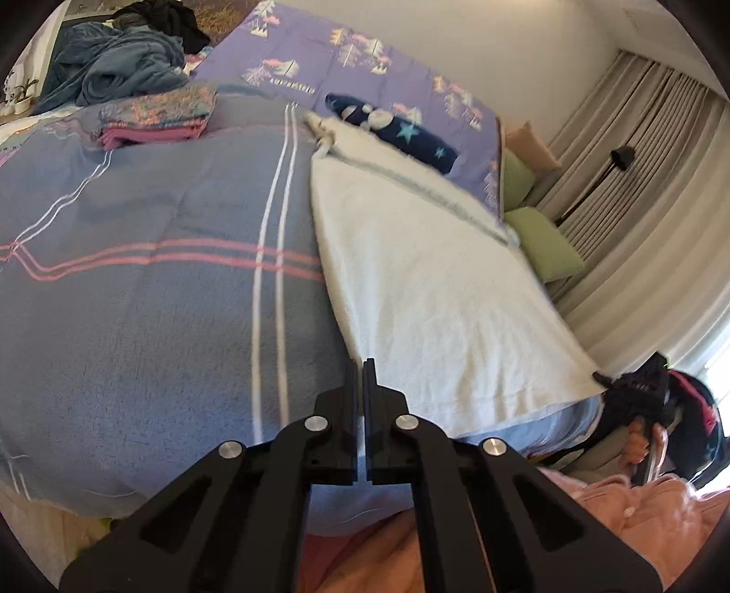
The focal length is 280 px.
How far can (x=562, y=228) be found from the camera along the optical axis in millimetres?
1331

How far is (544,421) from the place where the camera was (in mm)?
213

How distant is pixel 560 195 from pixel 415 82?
1.118m

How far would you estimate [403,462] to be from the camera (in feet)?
0.215

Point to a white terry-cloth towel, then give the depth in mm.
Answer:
(438,283), 242 mm

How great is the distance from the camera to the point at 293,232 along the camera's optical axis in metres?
0.196

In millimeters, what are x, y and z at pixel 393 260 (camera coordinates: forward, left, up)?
(229, -25, 30)

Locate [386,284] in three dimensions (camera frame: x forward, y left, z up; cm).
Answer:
(20.4, -1.7, 0.9)

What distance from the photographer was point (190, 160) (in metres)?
0.253

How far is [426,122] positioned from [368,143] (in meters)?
0.837

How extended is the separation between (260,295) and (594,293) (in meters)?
1.604

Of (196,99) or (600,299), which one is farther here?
(600,299)

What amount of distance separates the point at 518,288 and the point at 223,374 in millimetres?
367

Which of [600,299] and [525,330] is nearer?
[525,330]

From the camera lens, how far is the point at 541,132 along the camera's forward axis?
1.402 metres

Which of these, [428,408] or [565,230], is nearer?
[428,408]

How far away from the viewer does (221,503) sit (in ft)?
0.143

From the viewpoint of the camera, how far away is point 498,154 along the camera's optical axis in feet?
4.233
